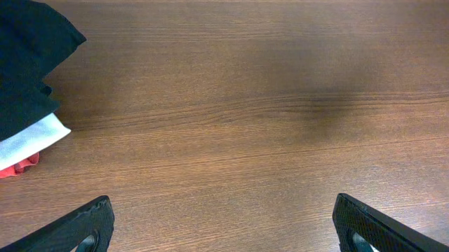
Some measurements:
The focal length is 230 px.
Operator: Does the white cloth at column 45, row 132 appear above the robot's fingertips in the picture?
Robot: yes
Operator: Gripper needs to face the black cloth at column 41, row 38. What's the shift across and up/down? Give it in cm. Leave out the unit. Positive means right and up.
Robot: (-21.7, 4.8)
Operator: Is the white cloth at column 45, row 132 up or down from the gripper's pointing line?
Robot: down
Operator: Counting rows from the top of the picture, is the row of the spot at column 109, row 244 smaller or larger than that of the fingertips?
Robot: larger
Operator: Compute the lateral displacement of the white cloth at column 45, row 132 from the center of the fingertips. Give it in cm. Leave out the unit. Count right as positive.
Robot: -24.7
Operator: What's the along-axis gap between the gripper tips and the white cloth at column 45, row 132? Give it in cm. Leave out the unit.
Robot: 20.4
